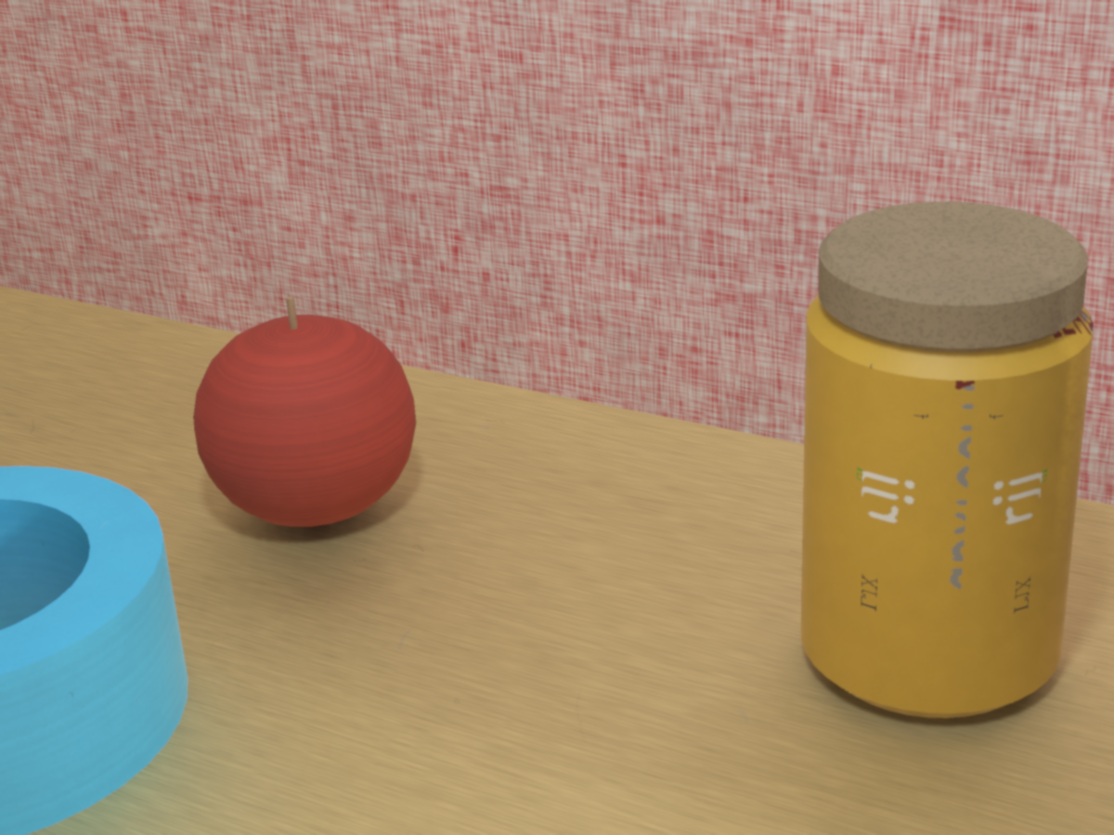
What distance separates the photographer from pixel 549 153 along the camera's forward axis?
2.642 ft

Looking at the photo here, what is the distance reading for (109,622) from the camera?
0.45m

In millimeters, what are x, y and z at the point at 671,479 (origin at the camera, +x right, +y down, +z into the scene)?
(38, 21, 595)

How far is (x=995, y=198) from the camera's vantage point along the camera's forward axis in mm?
713

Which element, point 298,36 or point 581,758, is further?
point 298,36

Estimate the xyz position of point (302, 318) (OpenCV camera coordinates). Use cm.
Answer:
(-8.1, -3.2, 56.8)

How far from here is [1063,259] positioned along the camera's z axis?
0.43 meters

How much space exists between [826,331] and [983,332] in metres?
0.04

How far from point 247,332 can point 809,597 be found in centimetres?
20.1

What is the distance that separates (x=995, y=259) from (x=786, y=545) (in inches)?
5.84

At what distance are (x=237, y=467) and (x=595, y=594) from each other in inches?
4.61

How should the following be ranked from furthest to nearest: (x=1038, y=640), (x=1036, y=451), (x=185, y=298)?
(x=185, y=298) → (x=1038, y=640) → (x=1036, y=451)

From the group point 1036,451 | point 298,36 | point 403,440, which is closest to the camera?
point 1036,451

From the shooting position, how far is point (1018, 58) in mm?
684

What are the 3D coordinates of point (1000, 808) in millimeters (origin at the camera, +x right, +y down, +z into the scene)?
(110, 97, 440)

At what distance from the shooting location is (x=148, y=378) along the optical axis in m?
0.69

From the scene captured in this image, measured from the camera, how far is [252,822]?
449 millimetres

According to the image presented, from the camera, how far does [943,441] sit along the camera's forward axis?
42.9 cm

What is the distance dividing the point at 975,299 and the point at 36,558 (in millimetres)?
275

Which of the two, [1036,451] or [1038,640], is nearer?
[1036,451]

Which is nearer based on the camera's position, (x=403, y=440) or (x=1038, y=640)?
(x=1038, y=640)

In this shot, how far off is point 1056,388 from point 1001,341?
0.02 meters

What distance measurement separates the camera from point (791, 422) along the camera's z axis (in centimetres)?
80.5
